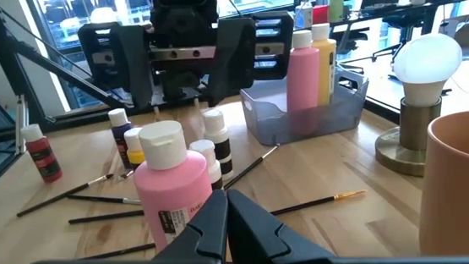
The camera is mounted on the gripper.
If the jaws kept going straight ahead, would they pass within 2 cm of the pink bottle near (173, 185)? Answer yes or no.
Answer:
no
how far do the fingers have to go forward to get to the pink bottle near (173, 185)
Use cm.
Answer:
Around 5.0 cm forward.
hmm, the yellow bottle near (323, 43)... left of my hand or right?
Answer:
Looks like right.
fingertips to the yellow bottle near (323, 43), forward component along the gripper's pointing direction only? Use cm.
Answer:
Approximately 37.8 cm.
In the camera on the hand, the yellow bottle near (323, 43) is how much up or down from the gripper center line? Use cm.
Answer:
6.7 cm up.
